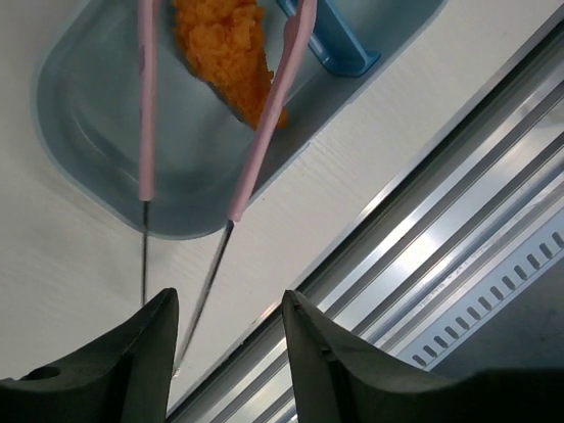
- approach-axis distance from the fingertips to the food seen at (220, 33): 8.6 centimetres.
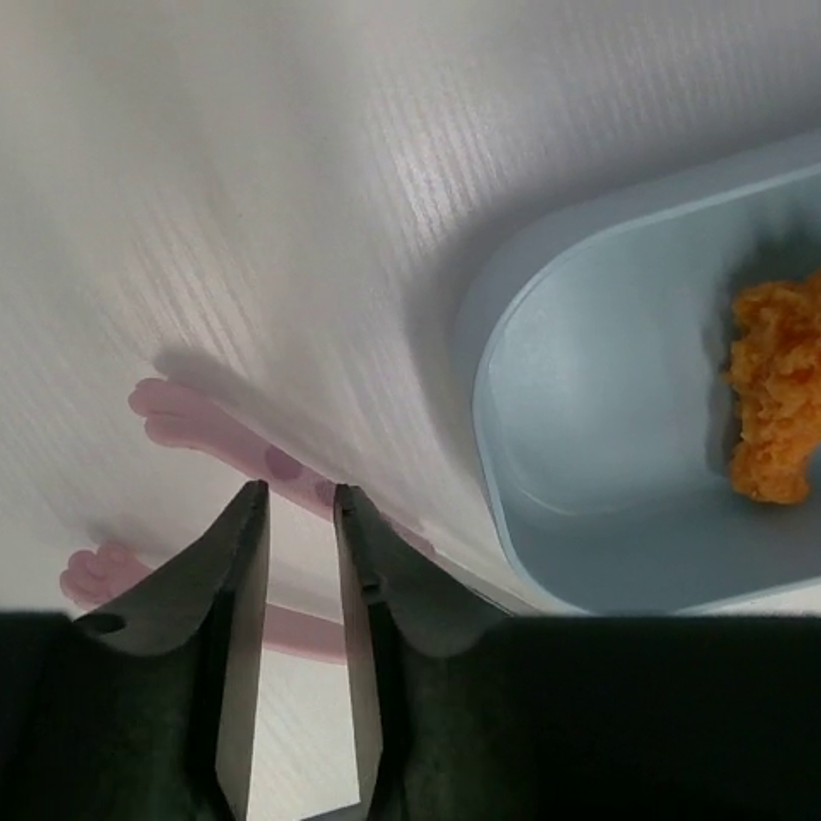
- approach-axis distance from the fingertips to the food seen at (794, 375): 2.6 centimetres.
